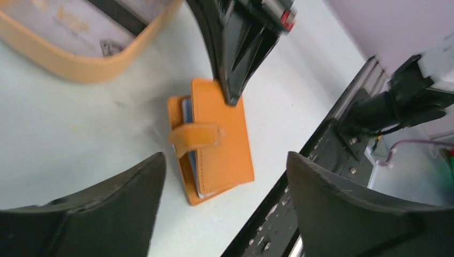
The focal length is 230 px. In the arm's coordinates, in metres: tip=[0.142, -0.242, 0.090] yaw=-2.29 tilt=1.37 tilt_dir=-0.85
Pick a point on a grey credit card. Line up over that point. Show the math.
Grey credit card: at (186, 104)
Going straight down, the gripper lands at: (177, 182)
Gap right in the picture ≈ -0.012 m (measured parallel to the ground, though from here the point appears right of the landing spot)
Gap up in the picture ≈ 0.061 m
Picture right, in the arm's axes = (cos(yaw), sin(yaw)) = (cos(-2.29), sin(-2.29)) = (-0.659, -0.752)
Picture up, in the arm's axes = (-sin(yaw), cos(yaw)) = (0.752, -0.659)
Move = gap right × picture right + gap up × picture up = -0.012 × (-0.659, -0.752) + 0.061 × (0.752, -0.659) = (0.054, -0.031) m
Goal = tip + move = (0.142, -0.242) + (0.054, -0.031) = (0.196, -0.273) m
Length of the move = √(0.054² + (-0.031)²) = 0.062 m
Lined up before the move (within 0.02 m)? 0.062 ≥ 0.02, so no
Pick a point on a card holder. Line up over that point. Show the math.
Card holder: at (213, 136)
Going straight down, the gripper lands at: (177, 182)
Gap right in the picture ≈ 0.015 m
Gap up in the picture ≈ 0.034 m
Picture right, in the arm's axes = (cos(yaw), sin(yaw)) = (cos(-2.29), sin(-2.29)) = (-0.659, -0.752)
Picture up, in the arm's axes = (-sin(yaw), cos(yaw)) = (0.752, -0.659)
Move = gap right × picture right + gap up × picture up = 0.015 × (-0.659, -0.752) + 0.034 × (0.752, -0.659) = (0.016, -0.034) m
Goal = tip + move = (0.142, -0.242) + (0.016, -0.034) = (0.158, -0.276) m
Length of the move = √(0.016² + (-0.034)²) = 0.038 m
Lined up before the move (within 0.02 m)? 0.038 ≥ 0.02, so no
